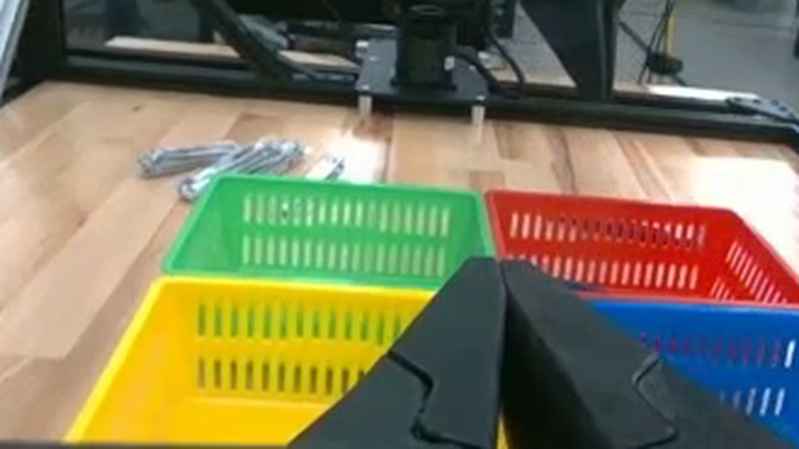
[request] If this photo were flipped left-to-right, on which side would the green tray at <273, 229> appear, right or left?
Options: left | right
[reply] right
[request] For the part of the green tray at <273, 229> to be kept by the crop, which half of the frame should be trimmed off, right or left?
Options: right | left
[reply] right
